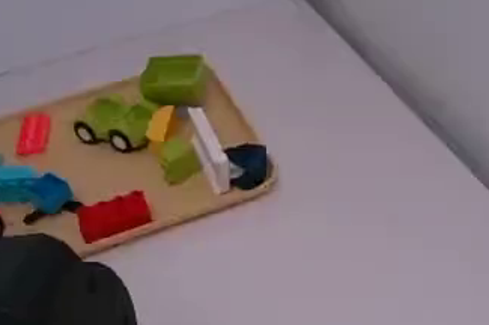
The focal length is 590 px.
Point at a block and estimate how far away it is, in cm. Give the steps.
Position in the image: (179, 157)
Endpoints: (168, 140), (187, 178)
Size in pixels = √((187 - 168)² + (178 - 140)²) = 42 px
Real size ≈ 4.1 cm
Depth = focal length × real size / size in pixels = 590 × 4.1 / 42 = 57.6 cm
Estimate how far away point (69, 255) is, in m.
0.219
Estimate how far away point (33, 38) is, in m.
0.790
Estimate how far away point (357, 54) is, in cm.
78.2
